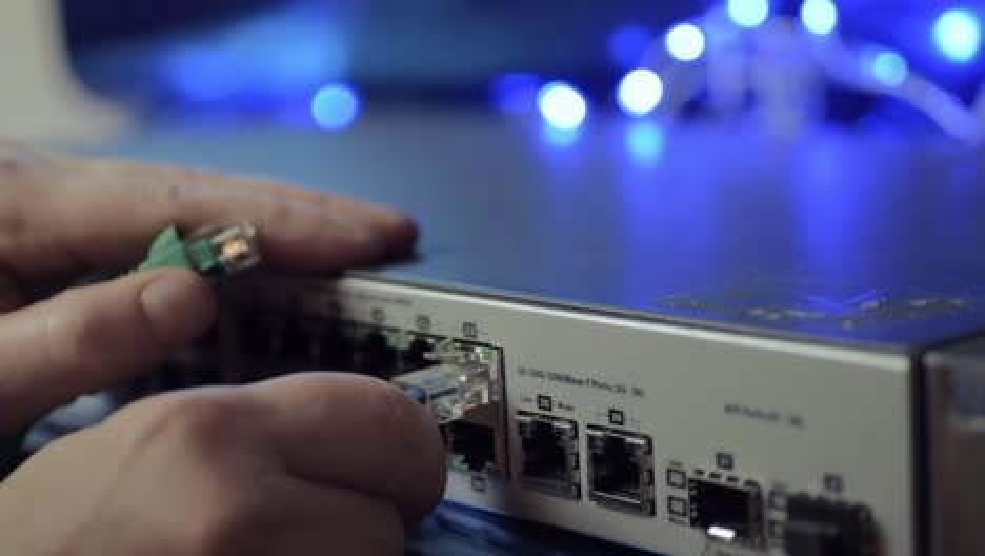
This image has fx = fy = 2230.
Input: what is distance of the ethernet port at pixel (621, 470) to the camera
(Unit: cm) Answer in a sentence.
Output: The ethernet port at pixel (621, 470) sits about 40.6 cm away.
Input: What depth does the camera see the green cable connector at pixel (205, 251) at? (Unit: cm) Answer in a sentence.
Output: It's 45.8 cm away.
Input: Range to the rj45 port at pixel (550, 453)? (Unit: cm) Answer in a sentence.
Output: The rj45 port at pixel (550, 453) sits about 41.9 cm away.
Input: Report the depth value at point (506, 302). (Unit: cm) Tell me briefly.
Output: Approximately 41.7 cm.
